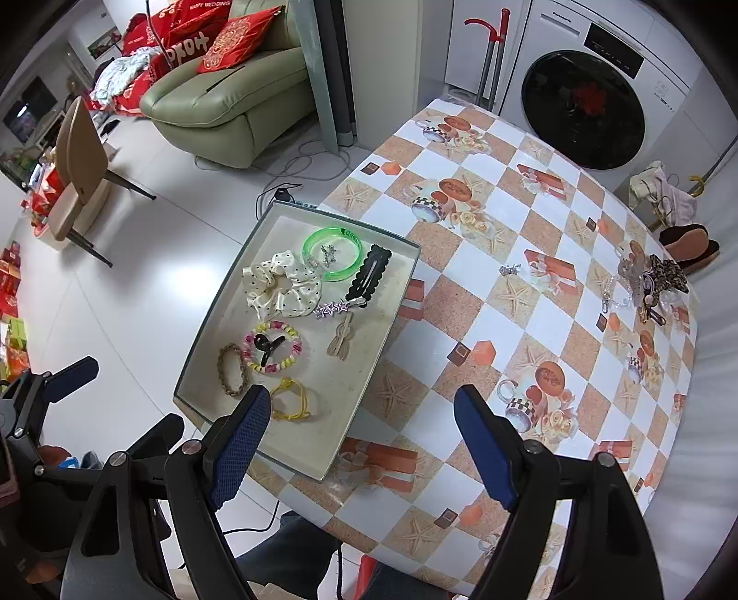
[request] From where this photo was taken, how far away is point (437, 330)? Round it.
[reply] 13 inches.
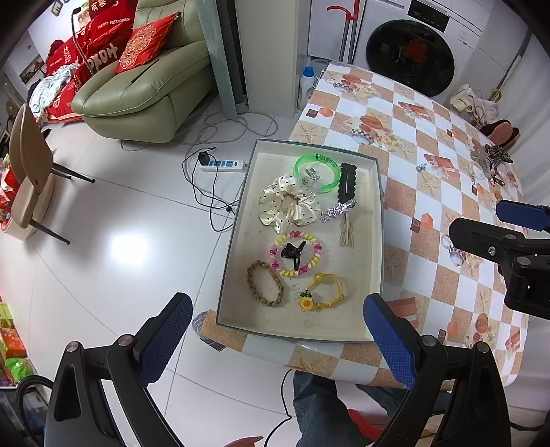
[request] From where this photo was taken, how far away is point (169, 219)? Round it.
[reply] 37 inches.
